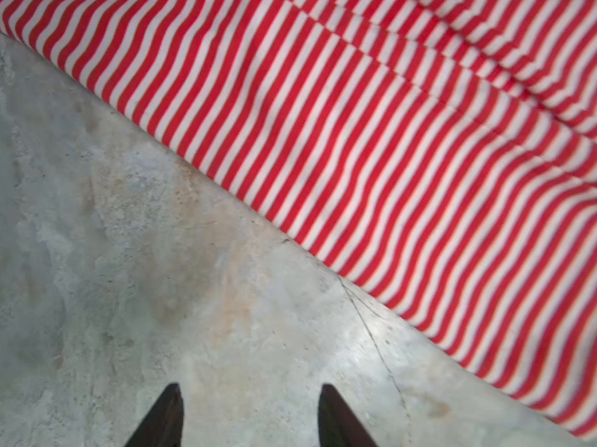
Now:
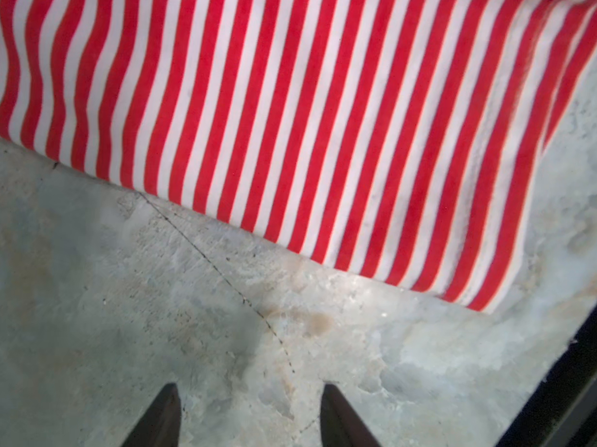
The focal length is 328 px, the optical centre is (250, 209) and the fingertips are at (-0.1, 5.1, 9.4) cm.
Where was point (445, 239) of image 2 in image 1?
[564, 378]
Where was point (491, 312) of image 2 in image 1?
[587, 440]
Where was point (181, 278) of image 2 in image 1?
[347, 346]
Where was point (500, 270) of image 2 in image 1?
out of view
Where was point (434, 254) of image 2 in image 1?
[554, 386]
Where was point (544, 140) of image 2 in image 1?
out of view
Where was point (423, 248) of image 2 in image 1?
[546, 379]
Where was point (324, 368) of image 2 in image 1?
[434, 445]
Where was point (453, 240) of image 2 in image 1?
[570, 381]
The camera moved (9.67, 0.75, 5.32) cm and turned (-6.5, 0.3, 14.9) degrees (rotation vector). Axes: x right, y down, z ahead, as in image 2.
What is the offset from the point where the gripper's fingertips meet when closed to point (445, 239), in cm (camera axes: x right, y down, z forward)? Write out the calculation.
In image 1: (564, 378)
Lens distortion: small
With the camera's turn undone = (564, 378) rotated by (6.5, -0.3, -14.9) degrees = (576, 252)
Parallax in x = 576 - 445 = 131 px
Pixels from centre = 576 - 250 = 326 px
Depth = (focal length * move right - pixels from centre * move ahead) / parallax = (328 * 9.67 - 326 * 5.32) / 131 = (3171.76 - 1734.32) / 131 = 1437.44 / 131 = 11.0 cm
Right of the camera = (x - centre x) * depth / focal length = (445 - 250) * 11.0 / 328 = 6.5 cm
Down from the camera = (y - centre y) * depth / focal length = (239 - 209) * 11.0 / 328 = 1.0 cm
From the fingertips = (right, down, depth) - fingertips = (6.5, 1.0, 11.0) - (-0.1, 5.1, 9.4) = (6.6, -4.1, 1.6) cm
Between the fingers? no
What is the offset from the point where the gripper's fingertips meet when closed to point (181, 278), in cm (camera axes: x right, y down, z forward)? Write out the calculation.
In image 1: (347, 346)
Lens distortion: small
With the camera's turn undone = (347, 346) rotated by (6.5, -0.3, -14.9) degrees = (368, 277)
Parallax in x = 368 - 181 = 187 px
Pixels from centre = 368 - 250 = 118 px
Depth = (focal length * move right - pixels from centre * move ahead) / parallax = (328 * 9.67 - 118 * 5.32) / 187 = (3171.76 - 627.76) / 187 = 2544 / 187 = 13.6 cm
Right of the camera ~ -2.9 cm
Down from the camera ~ 2.7 cm
From the fingertips = (right, down, depth) - fingertips = (-2.9, 2.7, 13.6) - (-0.1, 5.1, 9.4) = (-2.8, -2.4, 4.2) cm
Between the fingers? no
